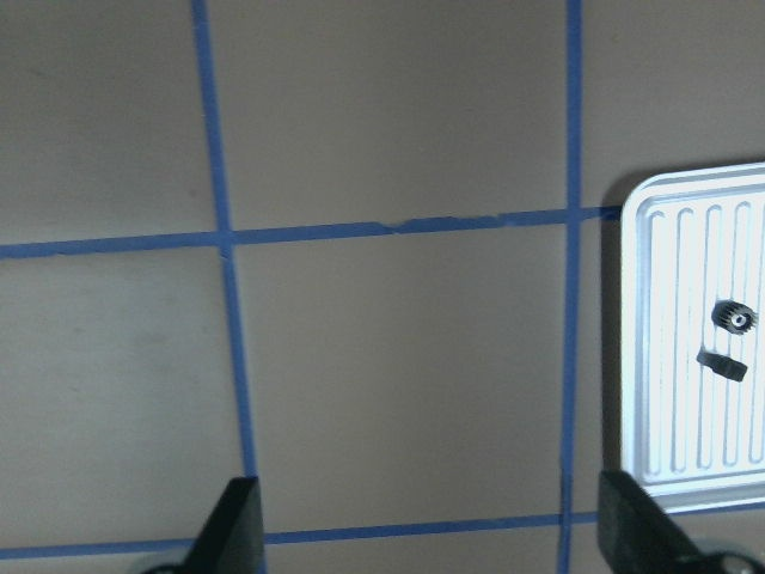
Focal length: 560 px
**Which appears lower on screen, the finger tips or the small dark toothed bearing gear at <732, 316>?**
the finger tips

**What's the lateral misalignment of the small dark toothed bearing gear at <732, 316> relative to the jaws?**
233 millimetres to the right

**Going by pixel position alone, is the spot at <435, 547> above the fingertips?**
no

